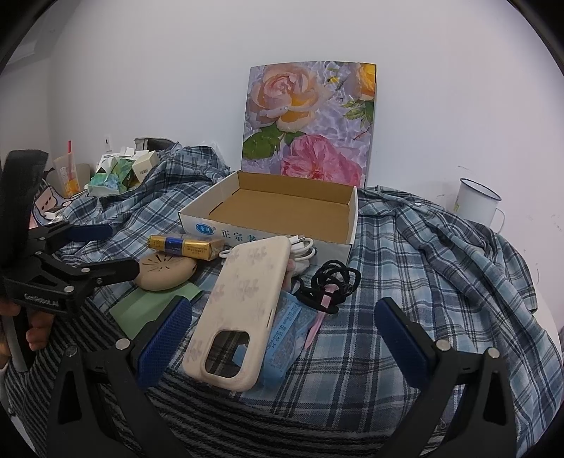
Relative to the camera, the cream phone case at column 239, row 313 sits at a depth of 0.15 m.
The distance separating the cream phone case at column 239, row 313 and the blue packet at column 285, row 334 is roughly 0.04 m.
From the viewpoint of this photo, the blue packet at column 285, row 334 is 0.14 m away.
